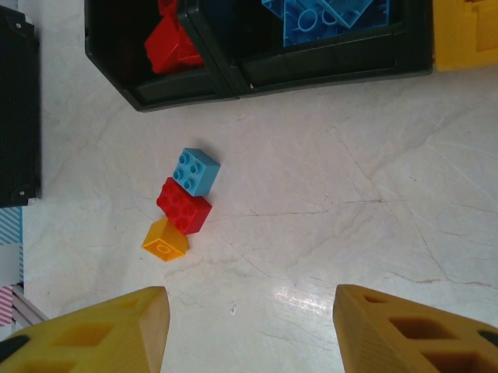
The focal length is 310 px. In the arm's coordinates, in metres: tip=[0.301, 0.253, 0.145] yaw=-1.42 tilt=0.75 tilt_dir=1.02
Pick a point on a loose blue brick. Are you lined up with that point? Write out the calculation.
Loose blue brick: at (196, 171)
Spot straight below the gripper: (367, 239)
Gap right in the picture ≈ -0.131 m
Gap up in the picture ≈ 0.049 m
Picture right, in the arm's axes = (cos(yaw), sin(yaw)) = (cos(-1.42), sin(-1.42)) = (0.150, -0.989)
Picture up, in the arm's axes = (-sin(yaw), cos(yaw)) = (0.989, 0.150)
Move = gap right · picture right + gap up · picture up = -0.131 · (0.150, -0.989) + 0.049 · (0.989, 0.150) = (0.029, 0.137) m
Target = tip + move = (0.301, 0.253) + (0.029, 0.137) = (0.330, 0.390) m
Distance to move = √(0.029² + 0.137²) = 0.140 m
Lined up (within 0.02 m)? 0.140 ≥ 0.02, so no
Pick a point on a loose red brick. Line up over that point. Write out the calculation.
Loose red brick: at (184, 204)
Spot straight below the gripper: (367, 239)
Gap right in the picture ≈ -0.152 m
Gap up in the picture ≈ 0.021 m
Picture right, in the arm's axes = (cos(yaw), sin(yaw)) = (cos(-1.42), sin(-1.42)) = (0.150, -0.989)
Picture up, in the arm's axes = (-sin(yaw), cos(yaw)) = (0.989, 0.150)
Move = gap right · picture right + gap up · picture up = -0.152 · (0.150, -0.989) + 0.021 · (0.989, 0.150) = (-0.002, 0.153) m
Target = tip + move = (0.301, 0.253) + (-0.002, 0.153) = (0.299, 0.406) m
Distance to move = √((-0.002)² + 0.153²) = 0.153 m
Lined up before the move (within 0.02 m)? 0.153 ≥ 0.02, so no
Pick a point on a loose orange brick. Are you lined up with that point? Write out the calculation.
Loose orange brick: at (164, 239)
Spot straight below the gripper: (367, 239)
Gap right in the picture ≈ -0.174 m
Gap up in the picture ≈ -0.012 m
Picture right, in the arm's axes = (cos(yaw), sin(yaw)) = (cos(-1.42), sin(-1.42)) = (0.150, -0.989)
Picture up, in the arm's axes = (-sin(yaw), cos(yaw)) = (0.989, 0.150)
Move = gap right · picture right + gap up · picture up = -0.174 · (0.150, -0.989) + (-0.012) · (0.989, 0.150) = (-0.038, 0.170) m
Target = tip + move = (0.301, 0.253) + (-0.038, 0.170) = (0.263, 0.423) m
Distance to move = √((-0.038)² + 0.170²) = 0.174 m
Lined up (within 0.02 m)? 0.174 ≥ 0.02, so no
